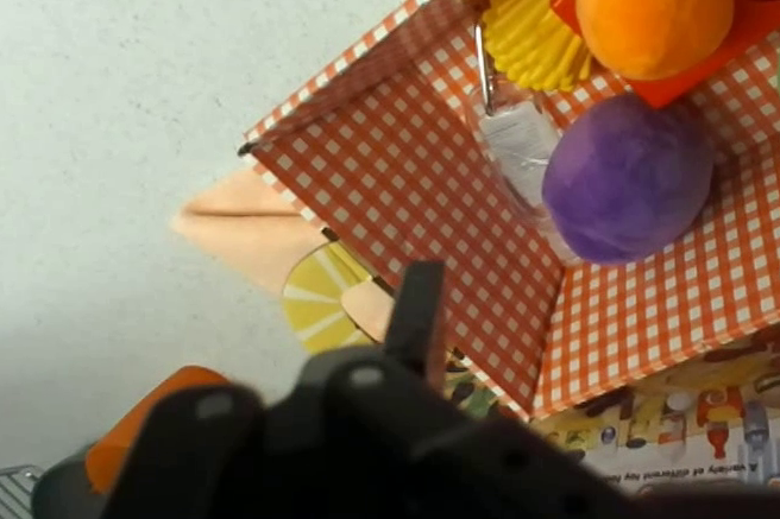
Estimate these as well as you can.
distance camera the purple toy
34.4 cm

Can I get the width of the purple toy?
7.3 cm

